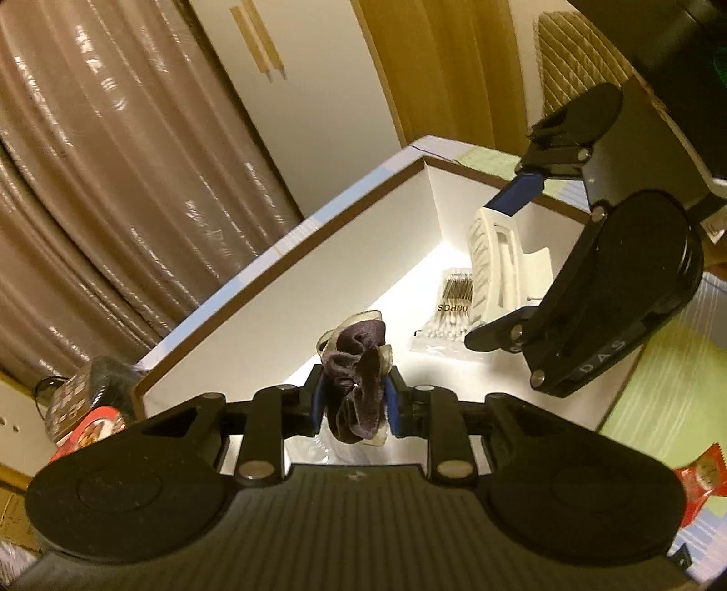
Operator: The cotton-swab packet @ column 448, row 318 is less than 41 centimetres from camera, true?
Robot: Yes.
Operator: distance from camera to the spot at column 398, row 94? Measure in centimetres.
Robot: 52.5
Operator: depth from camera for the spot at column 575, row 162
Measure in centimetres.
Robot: 13.0
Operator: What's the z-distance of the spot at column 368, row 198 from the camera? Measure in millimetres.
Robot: 288
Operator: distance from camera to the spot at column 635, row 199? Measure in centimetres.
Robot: 8.9
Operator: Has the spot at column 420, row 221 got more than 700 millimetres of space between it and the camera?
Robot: No.
